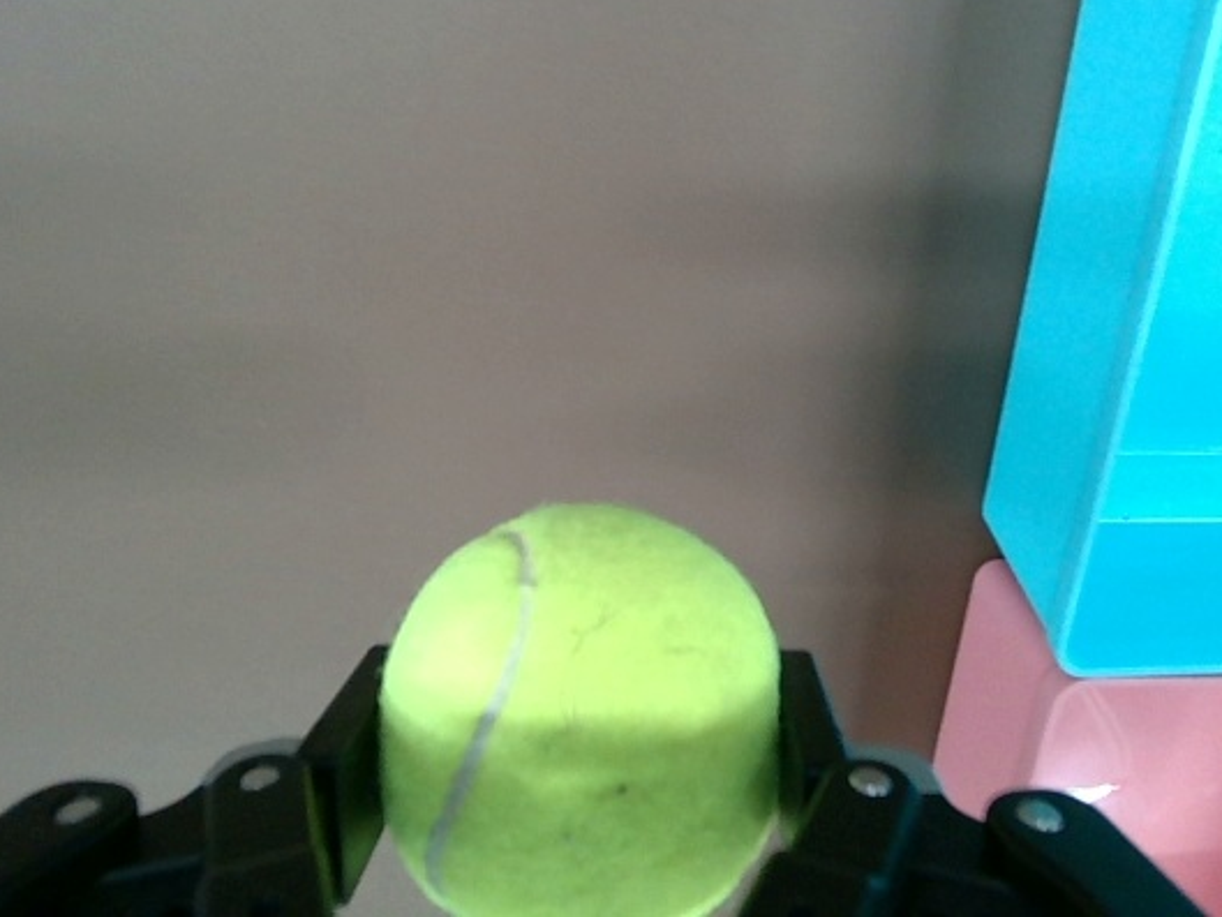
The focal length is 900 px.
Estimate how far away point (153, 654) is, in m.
0.437
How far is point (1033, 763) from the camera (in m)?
0.382
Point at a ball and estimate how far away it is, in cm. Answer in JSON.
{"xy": [580, 675], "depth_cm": 13.0}
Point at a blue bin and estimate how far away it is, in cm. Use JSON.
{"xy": [1186, 511], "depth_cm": 44.8}
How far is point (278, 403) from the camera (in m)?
0.394
